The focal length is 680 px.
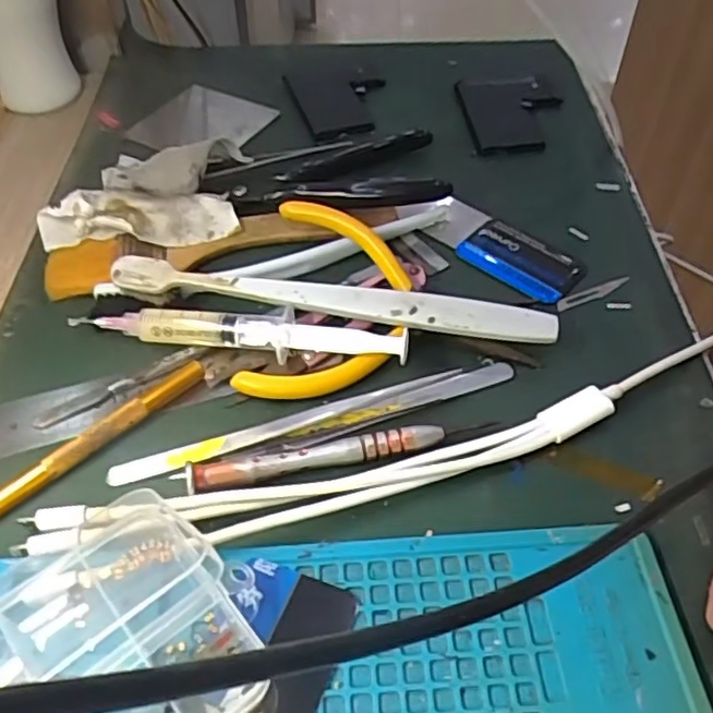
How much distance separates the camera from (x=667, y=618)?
0.211m

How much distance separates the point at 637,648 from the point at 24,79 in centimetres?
42.5

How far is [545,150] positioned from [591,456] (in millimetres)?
192

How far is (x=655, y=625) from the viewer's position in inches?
8.28

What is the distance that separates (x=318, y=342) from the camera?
27.4 centimetres

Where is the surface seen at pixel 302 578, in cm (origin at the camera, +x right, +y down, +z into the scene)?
(-1.7, 7.2, 22.1)

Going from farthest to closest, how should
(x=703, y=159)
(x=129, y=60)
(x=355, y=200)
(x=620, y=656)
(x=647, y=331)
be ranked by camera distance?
(x=703, y=159) > (x=129, y=60) > (x=355, y=200) > (x=647, y=331) > (x=620, y=656)

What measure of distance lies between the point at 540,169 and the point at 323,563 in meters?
0.245

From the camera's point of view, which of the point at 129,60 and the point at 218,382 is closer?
the point at 218,382

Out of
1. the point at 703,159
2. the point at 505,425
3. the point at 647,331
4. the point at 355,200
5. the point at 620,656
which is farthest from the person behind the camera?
the point at 703,159

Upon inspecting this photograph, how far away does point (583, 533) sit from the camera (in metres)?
0.230

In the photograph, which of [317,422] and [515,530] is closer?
[515,530]

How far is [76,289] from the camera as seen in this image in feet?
1.009

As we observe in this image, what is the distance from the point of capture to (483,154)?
375 millimetres

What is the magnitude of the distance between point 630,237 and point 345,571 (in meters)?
0.212

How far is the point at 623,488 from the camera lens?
0.799ft

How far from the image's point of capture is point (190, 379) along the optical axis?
0.271 metres

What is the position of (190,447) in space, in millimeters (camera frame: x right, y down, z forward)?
(-61, 34, 253)

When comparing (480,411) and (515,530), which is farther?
(480,411)

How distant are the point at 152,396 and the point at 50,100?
9.97 inches

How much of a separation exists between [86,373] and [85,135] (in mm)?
178

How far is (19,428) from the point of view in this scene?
26.4cm

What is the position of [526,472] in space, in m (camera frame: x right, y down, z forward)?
(0.061, 0.042, 0.247)
